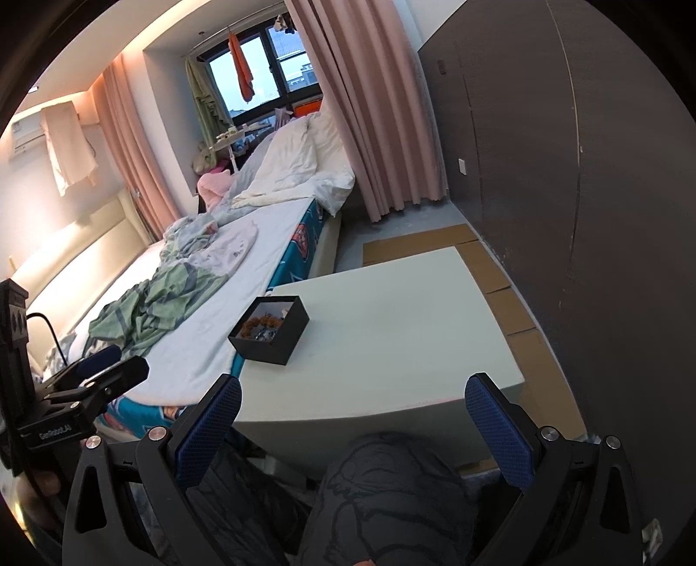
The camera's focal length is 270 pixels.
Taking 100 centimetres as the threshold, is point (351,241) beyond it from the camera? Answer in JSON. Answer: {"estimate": true}
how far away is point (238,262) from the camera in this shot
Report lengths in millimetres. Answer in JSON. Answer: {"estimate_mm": 826}
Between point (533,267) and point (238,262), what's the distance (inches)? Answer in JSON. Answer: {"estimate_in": 40.9}
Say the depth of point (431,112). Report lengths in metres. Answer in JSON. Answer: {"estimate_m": 1.451}
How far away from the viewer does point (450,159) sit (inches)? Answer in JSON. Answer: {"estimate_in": 60.2}
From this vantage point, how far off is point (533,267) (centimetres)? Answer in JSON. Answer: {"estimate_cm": 81.4}
